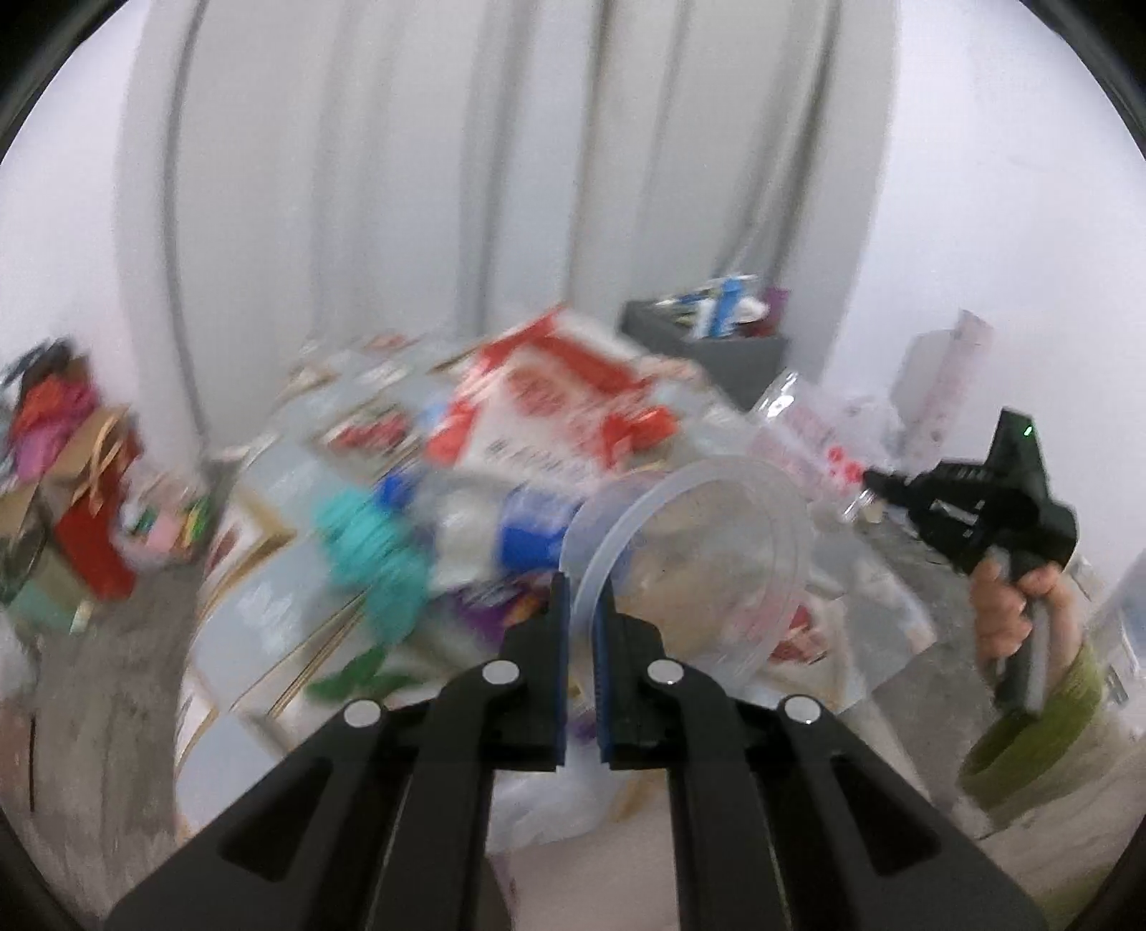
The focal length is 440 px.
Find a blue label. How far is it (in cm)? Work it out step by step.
Location: (535, 518)
Edge pixels: (521, 571), (545, 492)
Apparent size = sqrt((545 - 521)**2 + (571 - 492)**2) = 83 px
True size ~ 5.0 cm
Distance from the camera = focal length * true size / apparent size = 440 * 5.0 / 83 = 26.5 cm
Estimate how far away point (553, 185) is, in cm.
95.4
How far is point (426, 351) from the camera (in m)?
0.60
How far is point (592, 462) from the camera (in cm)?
38.1
